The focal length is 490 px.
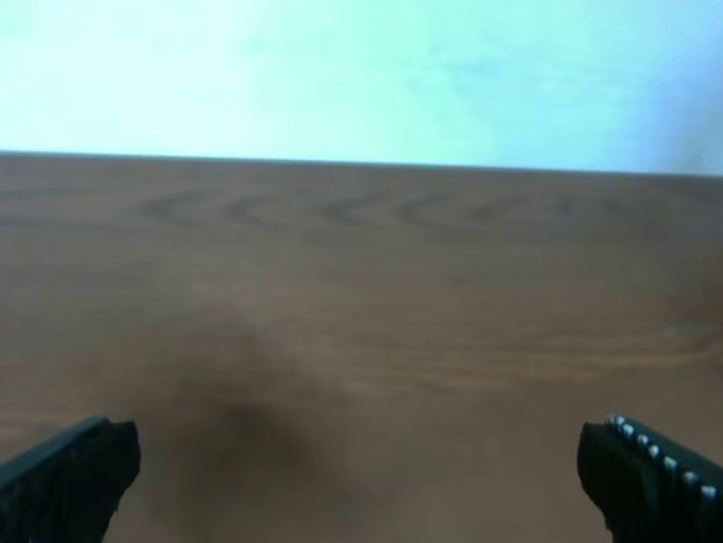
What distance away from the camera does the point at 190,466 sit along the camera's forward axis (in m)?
0.355

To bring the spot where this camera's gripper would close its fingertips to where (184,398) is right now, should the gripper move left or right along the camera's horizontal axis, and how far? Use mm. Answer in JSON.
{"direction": "left", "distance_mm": 140}

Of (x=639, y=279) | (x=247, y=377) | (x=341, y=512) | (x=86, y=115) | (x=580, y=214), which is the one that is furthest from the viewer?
(x=580, y=214)

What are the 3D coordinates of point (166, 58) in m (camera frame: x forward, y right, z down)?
(0.516, -0.207, -0.226)

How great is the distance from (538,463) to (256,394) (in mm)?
242

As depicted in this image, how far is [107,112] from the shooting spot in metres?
0.543

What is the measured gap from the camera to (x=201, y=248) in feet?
1.652

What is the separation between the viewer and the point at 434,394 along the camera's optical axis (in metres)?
0.436

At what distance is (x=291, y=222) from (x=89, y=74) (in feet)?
0.853

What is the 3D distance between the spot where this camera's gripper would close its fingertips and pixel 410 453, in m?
0.321

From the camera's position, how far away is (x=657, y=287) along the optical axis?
60.0 centimetres

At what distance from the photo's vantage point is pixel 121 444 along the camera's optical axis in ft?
0.289

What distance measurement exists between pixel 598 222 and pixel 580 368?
0.889ft

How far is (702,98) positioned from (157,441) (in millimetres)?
831

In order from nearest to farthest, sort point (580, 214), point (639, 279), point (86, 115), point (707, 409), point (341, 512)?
1. point (341, 512)
2. point (707, 409)
3. point (86, 115)
4. point (639, 279)
5. point (580, 214)

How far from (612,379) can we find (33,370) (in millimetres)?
519

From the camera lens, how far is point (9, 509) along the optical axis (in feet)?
0.204

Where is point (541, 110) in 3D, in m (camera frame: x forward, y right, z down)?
(0.665, 0.246, -0.219)

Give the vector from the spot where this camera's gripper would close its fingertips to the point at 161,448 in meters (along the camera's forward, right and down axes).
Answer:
(0.264, -0.147, 0.097)

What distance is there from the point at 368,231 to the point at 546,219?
25.5 centimetres

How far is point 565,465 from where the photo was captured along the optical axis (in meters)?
0.411

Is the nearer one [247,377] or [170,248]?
[247,377]

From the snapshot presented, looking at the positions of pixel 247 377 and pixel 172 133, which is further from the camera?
pixel 172 133

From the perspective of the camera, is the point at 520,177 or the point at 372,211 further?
the point at 520,177

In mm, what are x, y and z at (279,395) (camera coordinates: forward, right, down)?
(407, -68, 103)

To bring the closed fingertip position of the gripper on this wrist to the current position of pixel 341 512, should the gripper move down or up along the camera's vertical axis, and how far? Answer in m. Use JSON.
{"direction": "down", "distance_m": 0.140}

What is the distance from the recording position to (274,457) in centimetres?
37.0
